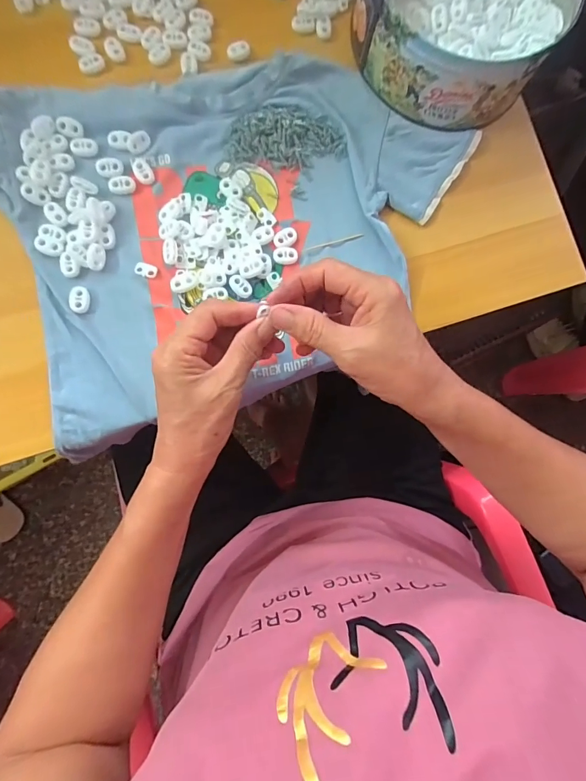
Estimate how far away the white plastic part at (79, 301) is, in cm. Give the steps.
Opposite edges: (79, 285), (79, 314)
Real size ≈ 2.5 cm
Apparent size = 314 − 285 = 29 px
Focal length ≈ 400 px
Distance = focal length × real size / apparent size = 400 × 2.5 / 29 = 34.5 cm
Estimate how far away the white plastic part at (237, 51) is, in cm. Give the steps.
Opposite edges: (226, 51), (251, 51)
Real size ≈ 2.3 cm
Apparent size = 251 − 226 = 25 px
Distance = focal length × real size / apparent size = 400 × 2.3 / 25 = 36.8 cm
